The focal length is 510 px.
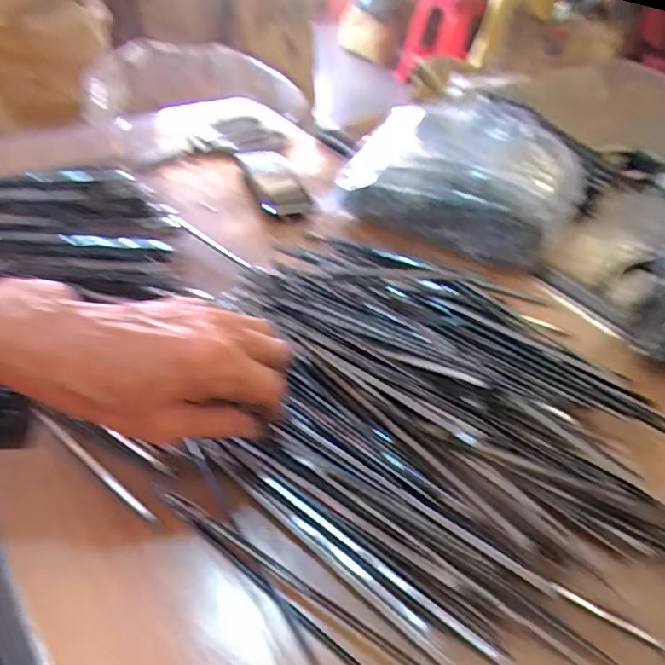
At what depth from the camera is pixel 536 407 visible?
337 mm

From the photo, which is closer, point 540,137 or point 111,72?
point 540,137

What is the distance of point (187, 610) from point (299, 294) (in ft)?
0.665

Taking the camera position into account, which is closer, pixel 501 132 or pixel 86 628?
pixel 86 628

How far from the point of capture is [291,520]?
0.936 feet

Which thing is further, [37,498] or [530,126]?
[530,126]

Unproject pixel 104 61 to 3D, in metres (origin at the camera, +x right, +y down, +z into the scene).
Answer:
(-0.370, -0.440, 0.828)

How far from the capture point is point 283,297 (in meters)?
0.362

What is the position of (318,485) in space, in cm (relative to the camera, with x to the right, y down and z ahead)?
(-0.8, 9.0, 29.8)

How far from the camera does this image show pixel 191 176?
53.7 cm

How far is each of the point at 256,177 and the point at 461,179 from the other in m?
0.250

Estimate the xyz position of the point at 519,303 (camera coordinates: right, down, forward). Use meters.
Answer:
(0.170, -0.026, 0.464)

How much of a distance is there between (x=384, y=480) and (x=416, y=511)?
0.081 ft

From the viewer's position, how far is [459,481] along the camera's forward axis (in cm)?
29.6

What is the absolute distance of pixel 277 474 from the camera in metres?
0.300

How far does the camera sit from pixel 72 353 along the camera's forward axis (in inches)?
8.92

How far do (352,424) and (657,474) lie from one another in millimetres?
203

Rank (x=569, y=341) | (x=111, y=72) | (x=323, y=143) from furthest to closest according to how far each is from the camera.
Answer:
(x=111, y=72) → (x=323, y=143) → (x=569, y=341)

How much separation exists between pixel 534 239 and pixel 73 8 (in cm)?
82.8

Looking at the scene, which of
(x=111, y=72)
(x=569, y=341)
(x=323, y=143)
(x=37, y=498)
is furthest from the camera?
(x=111, y=72)

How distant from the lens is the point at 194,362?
235mm

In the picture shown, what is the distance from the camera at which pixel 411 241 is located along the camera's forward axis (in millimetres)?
516

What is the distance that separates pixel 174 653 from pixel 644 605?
0.244 m
